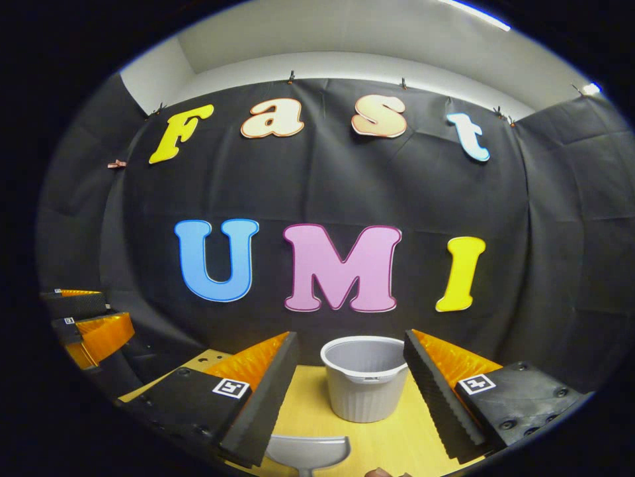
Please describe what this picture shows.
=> A fisheye view shows a gripper with black and orange fingers over a light wooden surface holding a grey bin and a grey dustpan-like object, in front of a black backdrop with colourful letters reading "Fast UMI".
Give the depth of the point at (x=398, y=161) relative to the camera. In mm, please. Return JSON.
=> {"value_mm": 659}
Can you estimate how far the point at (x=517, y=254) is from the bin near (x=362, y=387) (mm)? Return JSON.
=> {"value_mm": 914}
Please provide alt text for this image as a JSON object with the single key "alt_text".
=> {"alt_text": "Fisheye view of gripper fingers on either side of a grey bin on a wooden table, with colourful letters spelling Fast UMI on a black backdrop."}
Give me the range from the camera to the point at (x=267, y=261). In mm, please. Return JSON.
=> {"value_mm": 692}
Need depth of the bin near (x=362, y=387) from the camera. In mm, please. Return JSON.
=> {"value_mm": 347}
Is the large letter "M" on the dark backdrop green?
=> No, the letter "M" is pinkish purple.
